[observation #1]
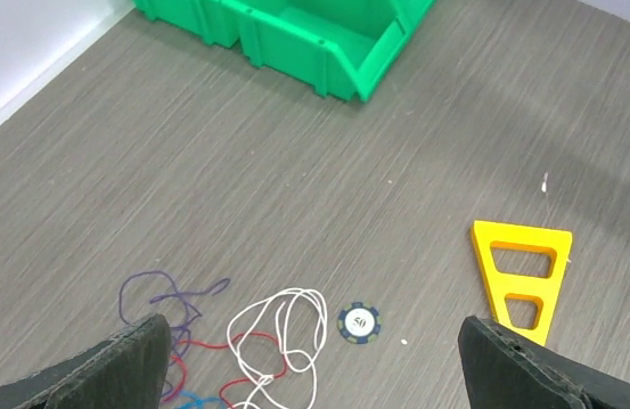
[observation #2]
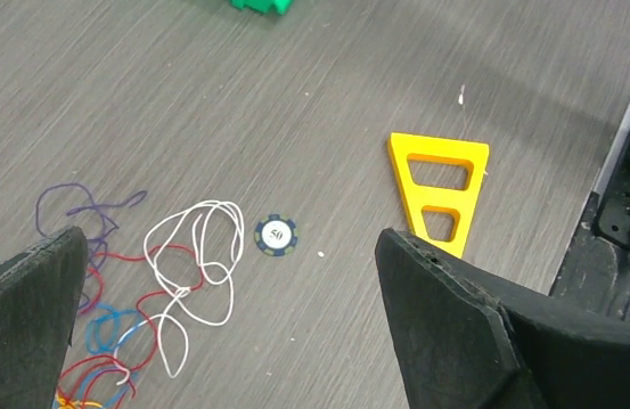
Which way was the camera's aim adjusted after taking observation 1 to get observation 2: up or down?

Down

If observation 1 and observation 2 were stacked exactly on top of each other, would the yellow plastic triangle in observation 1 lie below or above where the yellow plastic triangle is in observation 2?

Below

